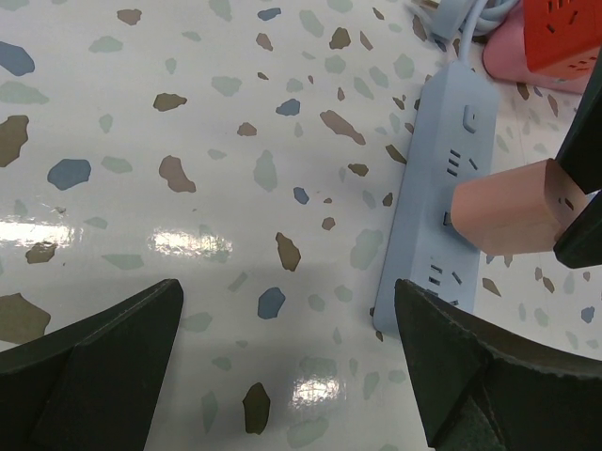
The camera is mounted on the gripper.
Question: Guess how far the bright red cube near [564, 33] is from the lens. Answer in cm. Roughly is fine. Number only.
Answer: 23

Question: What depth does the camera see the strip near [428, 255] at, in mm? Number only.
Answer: 182

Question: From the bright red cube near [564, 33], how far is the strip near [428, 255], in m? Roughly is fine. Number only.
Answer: 0.18

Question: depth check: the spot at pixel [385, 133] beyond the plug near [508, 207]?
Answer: Yes.

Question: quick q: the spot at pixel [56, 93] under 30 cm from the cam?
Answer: Yes.

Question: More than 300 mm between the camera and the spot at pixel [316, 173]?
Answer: No.

